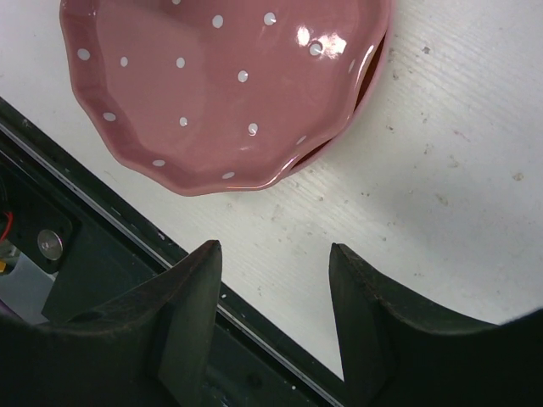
A straight line from the surface at <261, 164> to the surface at <410, 305> would be 0.163 metres long.
From the viewpoint of this photo, the surface at <459, 306> is 0.244 metres away.
The z-distance from the camera to the surface at <261, 164> is 0.233 metres.
